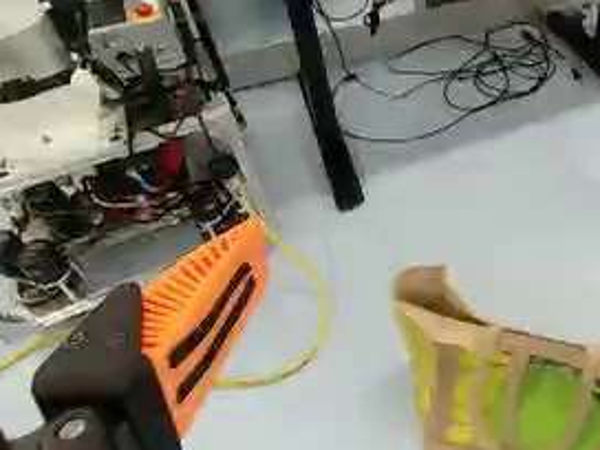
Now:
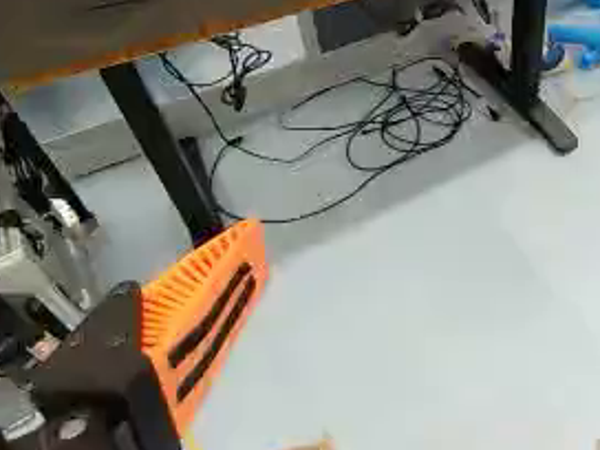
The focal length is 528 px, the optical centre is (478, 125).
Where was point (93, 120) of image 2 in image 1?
[243, 46]
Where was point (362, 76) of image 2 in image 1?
[459, 33]
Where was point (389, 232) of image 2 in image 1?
[477, 161]
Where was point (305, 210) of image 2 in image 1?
[407, 135]
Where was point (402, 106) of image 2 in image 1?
[494, 61]
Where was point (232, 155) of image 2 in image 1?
[349, 86]
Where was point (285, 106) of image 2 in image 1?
[391, 54]
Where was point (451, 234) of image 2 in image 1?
[531, 168]
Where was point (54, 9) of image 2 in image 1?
out of view
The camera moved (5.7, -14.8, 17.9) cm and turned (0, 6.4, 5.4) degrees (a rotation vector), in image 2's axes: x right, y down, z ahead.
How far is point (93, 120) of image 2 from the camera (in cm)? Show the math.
Match in image 1: (243, 46)
Lens distortion: small
Without the rotation = (243, 46) rotated by (0, -6.4, -5.4) degrees = (161, 68)
Shift in x = 161 - 93 = 68 px
Pixels from centre = 161 - 478 = -317 px
Depth = (focal length * move right - pixels from centre * move ahead) / shift = (528 * 5.7 - (-317) * 17.9) / 68 = (3009.6 - (-5674.3)) / 68 = 8683.9 / 68 = 127.7 cm
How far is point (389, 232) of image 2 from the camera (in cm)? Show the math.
Match in image 1: (477, 161)
Lens distortion: small
Without the rotation = (477, 161) rotated by (0, -6.4, -5.4) degrees = (421, 164)
Shift in y = 164 - 232 = -68 px
Pixels from centre = 164 - 125 = 39 px
Depth = (focal length * move down - pixels from centre * move ahead) / shift = (528 * (-14.8) - 39 * 17.9) / (-68) = (-7814.4 - 698.1) / (-68) = -8512.5 / (-68) = 125.2 cm
